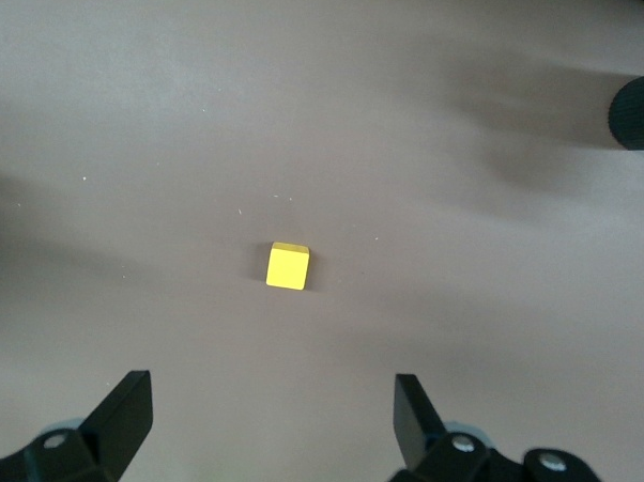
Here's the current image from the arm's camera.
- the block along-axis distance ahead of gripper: 370 mm
